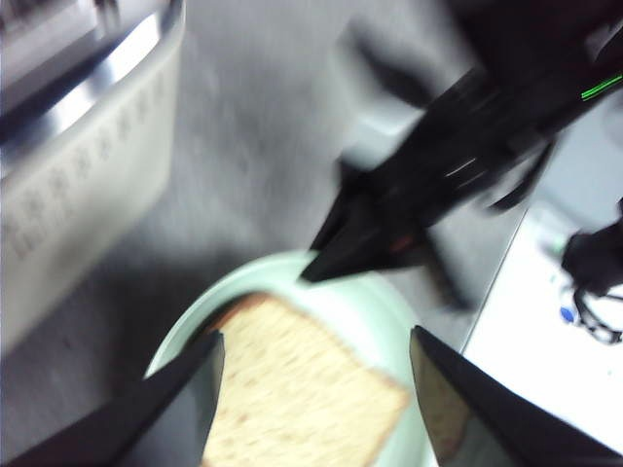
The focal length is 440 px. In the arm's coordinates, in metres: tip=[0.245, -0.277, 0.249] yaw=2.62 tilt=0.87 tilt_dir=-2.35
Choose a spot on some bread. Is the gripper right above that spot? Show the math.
Bread: pixel (302, 390)
Where the gripper would land: (252, 395)
Gap right in the image ≈ 0.027 m
Gap up in the image ≈ 0.004 m
Image right, in the arm's axes = (cos(yaw), sin(yaw)) = (cos(2.62), sin(2.62)) = (-0.867, 0.498)
Image up, in the arm's axes = (-sin(yaw), cos(yaw)) = (-0.498, -0.867)
Move = gap right × image right + gap up × image up = 0.027 × (-0.867, 0.498) + 0.004 × (-0.498, -0.867) = (-0.025, 0.010) m
Goal = tip + move = (0.245, -0.277) + (-0.025, 0.010) = (0.220, -0.267) m
Length of the move = √((-0.025)² + 0.010²) = 0.027 m
Lined up (within 0.02 m)? 0.027 ≥ 0.02, so no
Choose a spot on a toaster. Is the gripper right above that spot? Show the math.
Toaster: pixel (79, 195)
Where the gripper would land: (252, 395)
Gap right in the image ≈ -0.095 m
Gap up in the image ≈ 0.085 m
Image right, in the arm's axes = (cos(yaw), sin(yaw)) = (cos(2.62), sin(2.62)) = (-0.867, 0.498)
Image up, in the arm's axes = (-sin(yaw), cos(yaw)) = (-0.498, -0.867)
Move = gap right × image right + gap up × image up = -0.095 × (-0.867, 0.498) + 0.085 × (-0.498, -0.867) = (0.040, -0.121) m
Goal = tip + move = (0.245, -0.277) + (0.040, -0.121) = (0.285, -0.398) m
Length of the move = √(0.040² + (-0.121)²) = 0.127 m
Lined up (within 0.02 m)? 0.127 ≥ 0.02, so no
